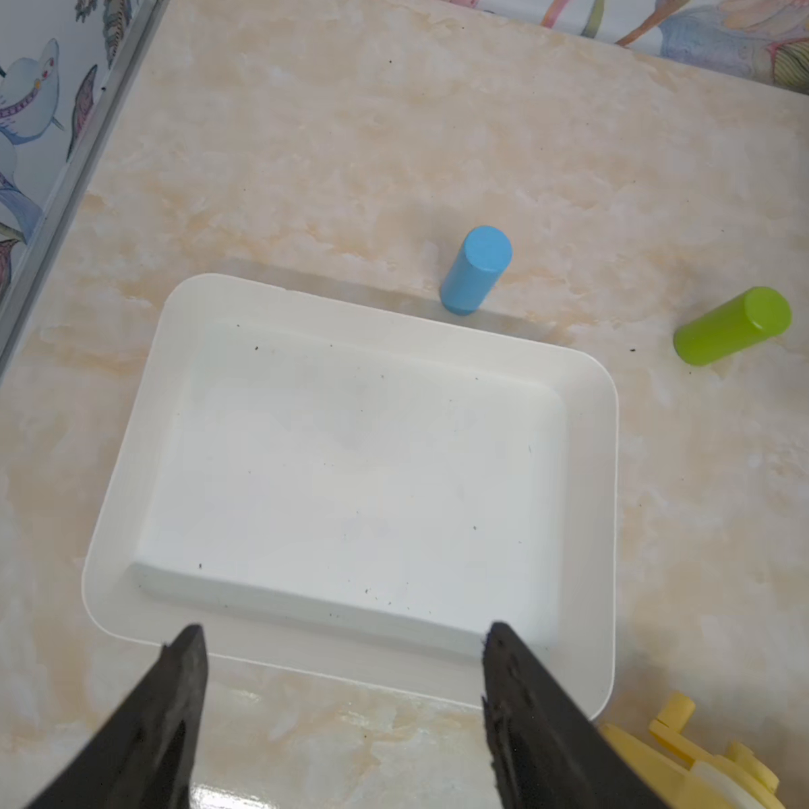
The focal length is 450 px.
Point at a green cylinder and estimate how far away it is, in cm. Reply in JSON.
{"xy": [754, 318], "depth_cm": 26.9}
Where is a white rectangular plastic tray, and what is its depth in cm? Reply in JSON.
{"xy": [363, 495], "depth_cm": 28.0}
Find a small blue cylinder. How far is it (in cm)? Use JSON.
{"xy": [484, 257], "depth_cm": 26.9}
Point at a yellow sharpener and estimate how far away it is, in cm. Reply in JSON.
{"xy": [700, 782], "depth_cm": 20.0}
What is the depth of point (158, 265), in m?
0.315
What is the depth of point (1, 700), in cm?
24.4
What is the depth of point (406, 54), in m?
0.379
